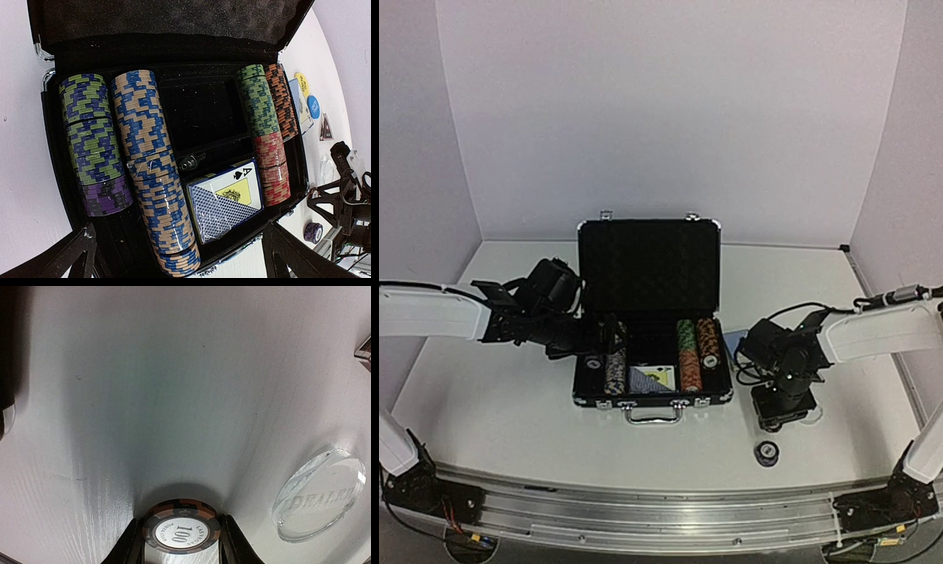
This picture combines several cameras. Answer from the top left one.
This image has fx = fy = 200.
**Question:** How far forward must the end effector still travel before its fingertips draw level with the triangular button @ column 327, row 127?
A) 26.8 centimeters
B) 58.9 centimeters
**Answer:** A

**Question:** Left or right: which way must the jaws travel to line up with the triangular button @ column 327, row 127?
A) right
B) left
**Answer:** A

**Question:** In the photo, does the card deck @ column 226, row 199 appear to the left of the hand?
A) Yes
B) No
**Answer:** B

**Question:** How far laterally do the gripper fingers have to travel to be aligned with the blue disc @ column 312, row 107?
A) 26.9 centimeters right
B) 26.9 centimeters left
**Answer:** A

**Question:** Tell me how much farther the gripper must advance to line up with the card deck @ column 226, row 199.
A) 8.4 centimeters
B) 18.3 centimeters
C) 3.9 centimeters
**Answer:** A

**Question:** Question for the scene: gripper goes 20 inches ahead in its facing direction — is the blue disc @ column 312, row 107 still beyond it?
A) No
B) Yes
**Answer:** A

